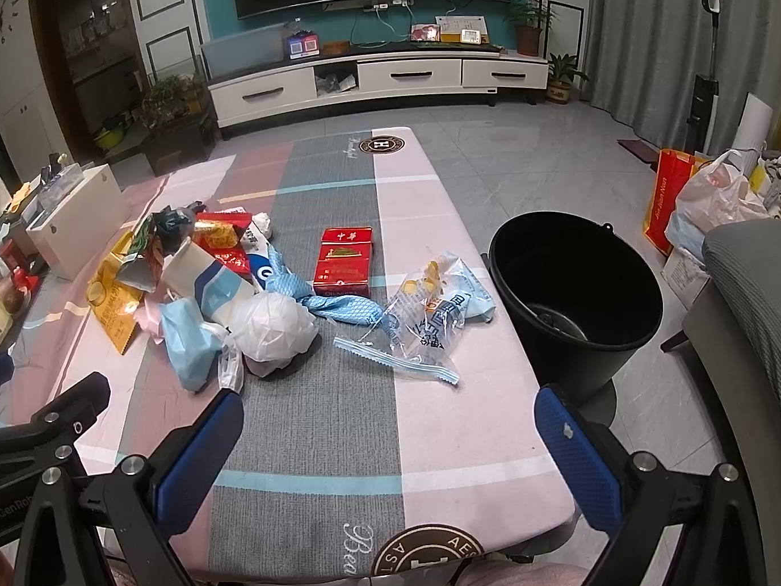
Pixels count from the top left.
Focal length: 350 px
Looking at the red box at 344,260 and the black bucket at 580,296, which would be longer if you measured them in real life? the black bucket
Which horizontal direction should the white plastic bag at 271,329 be moved so that it is in the centre of the image, not off to one side? right
which direction does the black bucket at 580,296 need to be dragged to reach the white plastic bag at 271,329, right or left? left
would the white plastic bag at 271,329 travel farther from the camera or closer to it on its way to the black bucket at 580,296? farther
Find the black bucket at 580,296 in the image. Is the red box at 344,260 to the right or left of it? left
